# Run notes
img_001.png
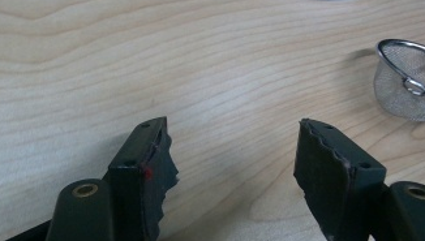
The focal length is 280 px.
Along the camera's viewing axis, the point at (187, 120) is one hundred twenty-eight millimetres out.
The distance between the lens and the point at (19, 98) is one hundred ten millimetres.
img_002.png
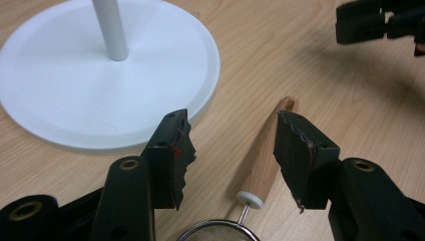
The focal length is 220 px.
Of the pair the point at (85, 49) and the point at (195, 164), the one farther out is the point at (85, 49).
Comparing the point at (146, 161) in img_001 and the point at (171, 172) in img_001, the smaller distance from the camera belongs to the point at (146, 161) in img_001.
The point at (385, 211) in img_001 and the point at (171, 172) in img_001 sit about sixty-eight millimetres from each other.
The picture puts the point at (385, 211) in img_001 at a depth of seventy millimetres.
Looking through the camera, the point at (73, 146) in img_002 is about one hundred seventy-one millimetres away.
